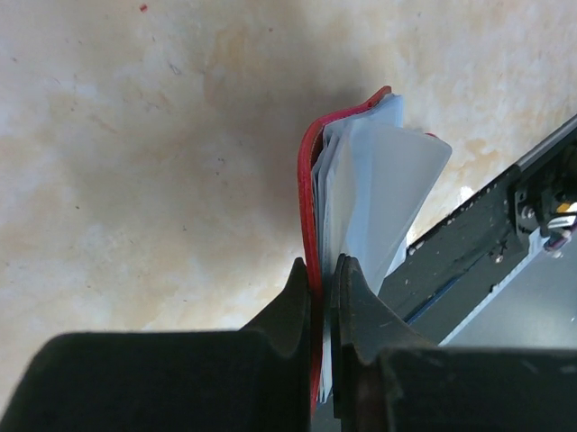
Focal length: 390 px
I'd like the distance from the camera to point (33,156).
164 mm.
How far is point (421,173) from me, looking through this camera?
Roughly 195 mm.
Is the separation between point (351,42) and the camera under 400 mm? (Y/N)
Y
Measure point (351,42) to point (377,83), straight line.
approx 31 mm
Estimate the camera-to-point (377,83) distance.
Its depth is about 237 mm.
